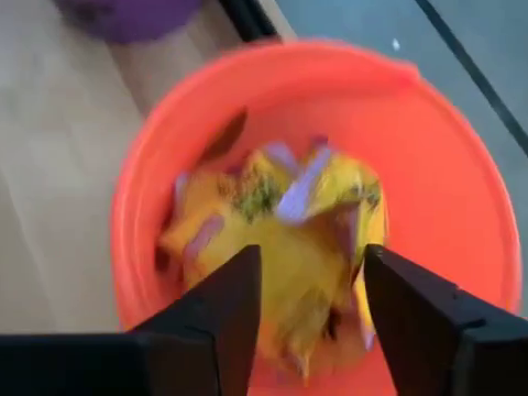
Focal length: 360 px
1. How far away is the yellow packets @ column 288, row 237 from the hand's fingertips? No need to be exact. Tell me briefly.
Looks like 3 centimeters.
